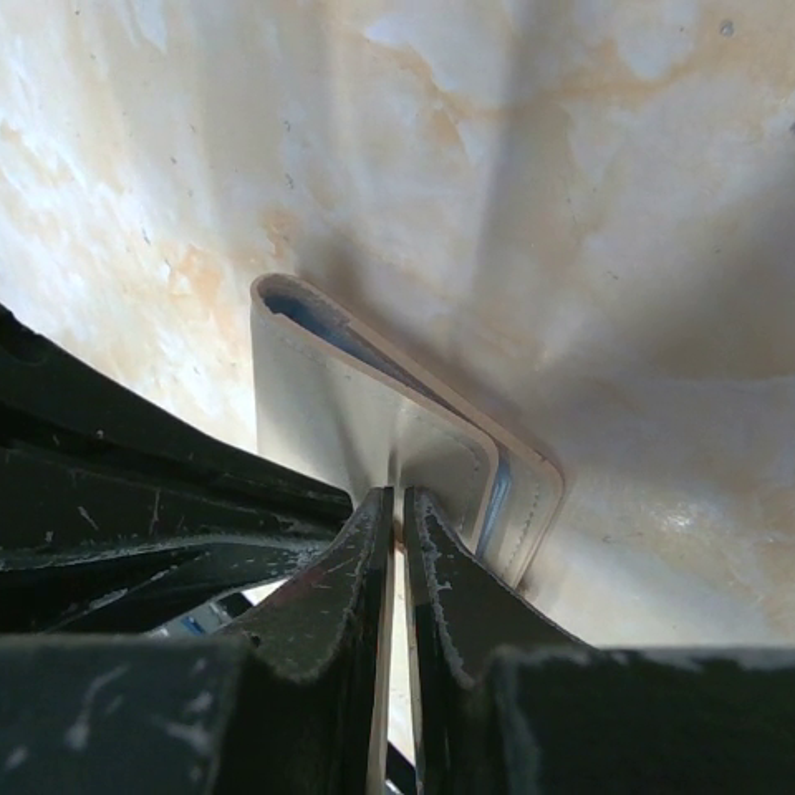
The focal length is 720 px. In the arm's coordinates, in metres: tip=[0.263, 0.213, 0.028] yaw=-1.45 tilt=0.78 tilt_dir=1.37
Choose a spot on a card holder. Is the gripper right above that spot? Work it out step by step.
Card holder: at (330, 398)
Going straight down, the gripper lands at: (453, 462)
Gap right in the image ≈ -0.023 m
Gap up in the image ≈ 0.013 m
Image right, in the arm's axes = (cos(yaw), sin(yaw)) = (cos(-1.45), sin(-1.45)) = (0.121, -0.993)
Image up, in the arm's axes = (-sin(yaw), cos(yaw)) = (0.993, 0.121)
Move = gap right * image right + gap up * image up = -0.023 * (0.121, -0.993) + 0.013 * (0.993, 0.121) = (0.010, 0.024) m
Target = tip + move = (0.263, 0.213) + (0.010, 0.024) = (0.273, 0.237) m
Distance to move = sqrt(0.010^2 + 0.024^2) = 0.026 m
Lined up (within 0.02 m)? 0.026 >= 0.02, so no
